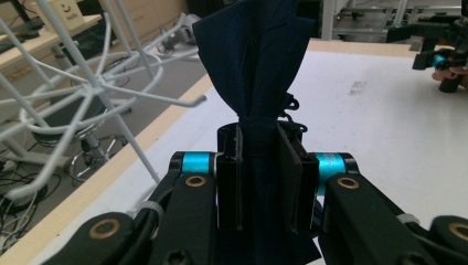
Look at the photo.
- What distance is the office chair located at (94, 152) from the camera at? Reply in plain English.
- The camera is 45.0 in from the office chair located at (94, 152).
